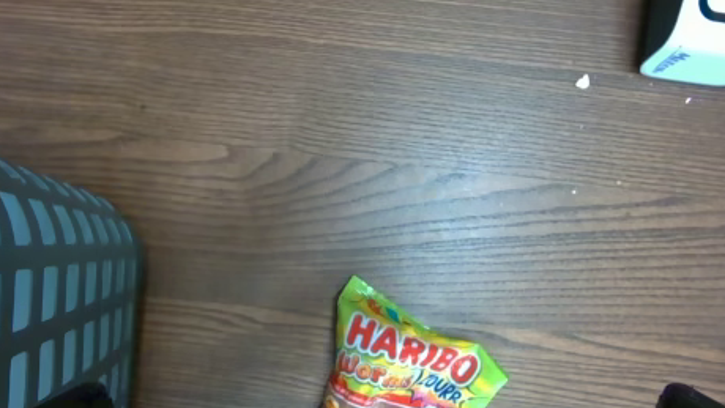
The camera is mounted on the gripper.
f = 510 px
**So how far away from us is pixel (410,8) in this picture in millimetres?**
416 mm

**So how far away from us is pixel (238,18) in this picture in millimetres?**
415 mm

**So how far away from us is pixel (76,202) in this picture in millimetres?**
288 mm

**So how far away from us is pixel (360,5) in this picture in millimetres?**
416 mm

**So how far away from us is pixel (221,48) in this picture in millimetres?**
414 mm

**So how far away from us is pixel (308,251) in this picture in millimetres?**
406 mm

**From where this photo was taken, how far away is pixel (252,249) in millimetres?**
406 mm

